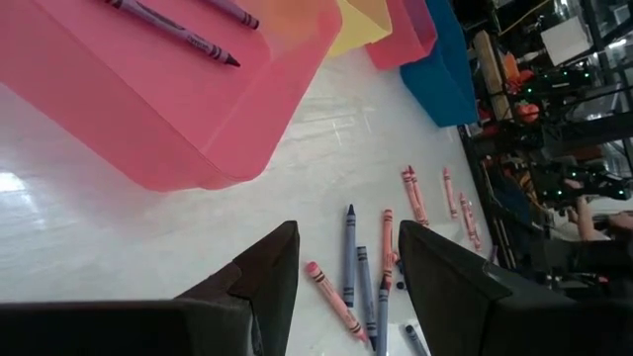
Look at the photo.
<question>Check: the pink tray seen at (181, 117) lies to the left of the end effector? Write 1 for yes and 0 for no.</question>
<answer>1</answer>
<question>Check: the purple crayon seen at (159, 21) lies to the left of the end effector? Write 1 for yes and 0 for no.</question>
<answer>1</answer>
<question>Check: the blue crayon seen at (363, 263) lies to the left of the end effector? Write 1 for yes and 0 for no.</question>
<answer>0</answer>
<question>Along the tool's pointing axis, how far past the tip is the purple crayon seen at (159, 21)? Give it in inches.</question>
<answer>4.3 inches</answer>
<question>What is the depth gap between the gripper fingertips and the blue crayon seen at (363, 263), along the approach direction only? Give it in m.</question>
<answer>0.158 meters</answer>
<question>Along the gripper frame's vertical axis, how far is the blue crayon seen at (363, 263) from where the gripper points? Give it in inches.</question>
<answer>4.7 inches down</answer>
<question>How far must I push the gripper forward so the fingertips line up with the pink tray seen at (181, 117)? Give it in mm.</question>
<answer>95 millimeters</answer>
